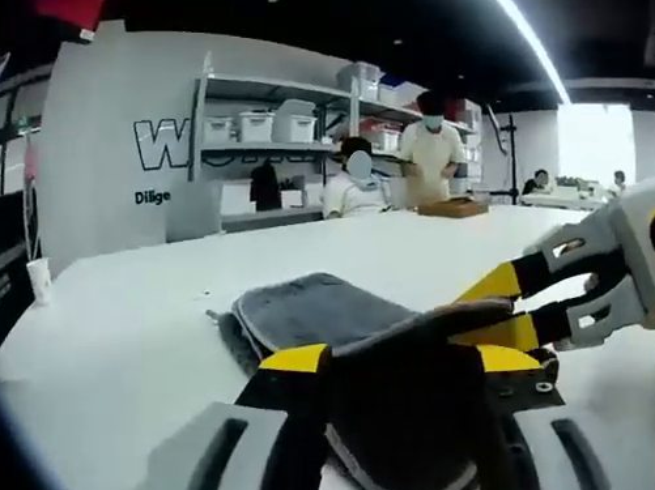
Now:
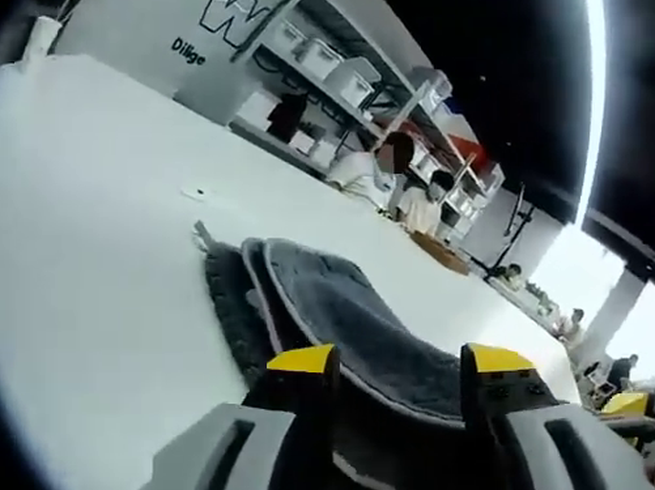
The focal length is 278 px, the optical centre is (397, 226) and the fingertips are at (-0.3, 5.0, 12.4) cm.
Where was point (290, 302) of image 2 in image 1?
[258, 330]
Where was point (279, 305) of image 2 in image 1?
[252, 335]
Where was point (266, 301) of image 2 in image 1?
[250, 335]
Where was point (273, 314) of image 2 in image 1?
[255, 343]
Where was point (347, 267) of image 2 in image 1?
[316, 278]
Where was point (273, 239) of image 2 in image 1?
[244, 293]
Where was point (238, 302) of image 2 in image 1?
[242, 341]
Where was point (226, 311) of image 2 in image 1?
[240, 353]
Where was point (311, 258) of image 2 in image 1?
[282, 288]
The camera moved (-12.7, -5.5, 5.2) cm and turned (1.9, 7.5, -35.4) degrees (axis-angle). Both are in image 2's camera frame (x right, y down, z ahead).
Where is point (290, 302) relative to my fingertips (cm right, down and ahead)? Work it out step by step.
In image 1: (258, 330)
Lens distortion: too large to triangulate
Depth by eye ≈ 17.4 cm
Right of the camera ≈ -7.2 cm
Down from the camera ≈ 5.2 cm
Offset = (right, down, depth) - fingertips = (-7.2, 5.2, 17.4) - (-0.3, 5.0, 12.4) = (-6.9, 0.2, 5.0) cm
Would the fingertips close on that exact spot? no
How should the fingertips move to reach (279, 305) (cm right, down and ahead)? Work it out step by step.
In image 1: (252, 335)
Lens distortion: too large to triangulate
Depth by eye ≈ 17.0 cm
Right of the camera ≈ -8.0 cm
Down from the camera ≈ 5.3 cm
Offset = (right, down, depth) - fingertips = (-8.0, 5.3, 17.0) - (-0.3, 5.0, 12.4) = (-7.7, 0.3, 4.6) cm
Would the fingertips close on that exact spot? no
